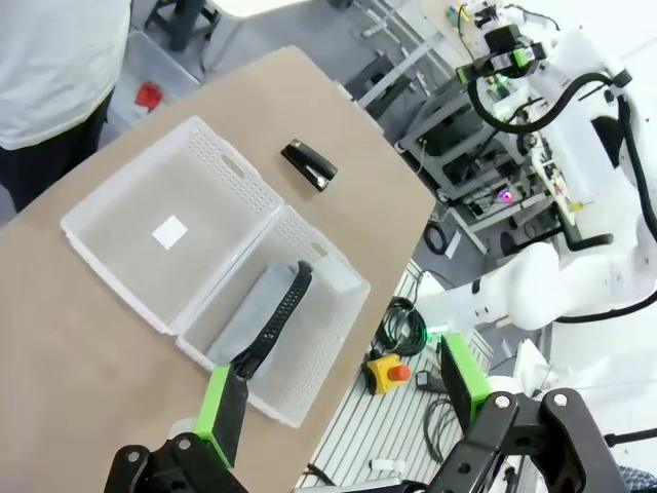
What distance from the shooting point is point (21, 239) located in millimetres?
407

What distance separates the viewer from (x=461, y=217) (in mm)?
2378

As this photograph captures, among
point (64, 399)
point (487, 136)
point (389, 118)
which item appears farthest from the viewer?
point (389, 118)

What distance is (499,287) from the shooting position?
0.791 m

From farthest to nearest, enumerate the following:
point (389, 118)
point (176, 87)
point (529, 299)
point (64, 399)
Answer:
point (389, 118) → point (176, 87) → point (529, 299) → point (64, 399)

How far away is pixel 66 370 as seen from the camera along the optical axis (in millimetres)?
398

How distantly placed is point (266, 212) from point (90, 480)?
0.504 m

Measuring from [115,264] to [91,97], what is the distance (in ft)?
1.103

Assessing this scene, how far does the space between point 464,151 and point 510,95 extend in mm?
514

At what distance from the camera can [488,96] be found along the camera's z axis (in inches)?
76.50

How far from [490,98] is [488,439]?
2332 mm

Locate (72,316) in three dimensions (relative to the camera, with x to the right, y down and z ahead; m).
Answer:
(-0.343, 0.086, 0.428)

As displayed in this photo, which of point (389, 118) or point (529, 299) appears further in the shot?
point (389, 118)

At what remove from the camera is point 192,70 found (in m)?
1.633

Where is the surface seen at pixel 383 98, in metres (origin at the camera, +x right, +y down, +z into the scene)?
(0.392, -0.995, 2.206)

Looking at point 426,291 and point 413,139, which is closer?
point 426,291

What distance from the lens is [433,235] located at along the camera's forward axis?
6.914 feet

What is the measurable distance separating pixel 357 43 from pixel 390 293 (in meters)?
2.619

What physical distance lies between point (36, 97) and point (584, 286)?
42.29 inches

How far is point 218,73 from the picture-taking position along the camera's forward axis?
5.632ft

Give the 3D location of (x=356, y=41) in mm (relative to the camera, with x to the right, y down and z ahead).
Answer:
(284, -1730, 2681)

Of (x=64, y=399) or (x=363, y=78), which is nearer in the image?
(x=64, y=399)

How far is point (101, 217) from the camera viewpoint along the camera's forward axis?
50.2cm
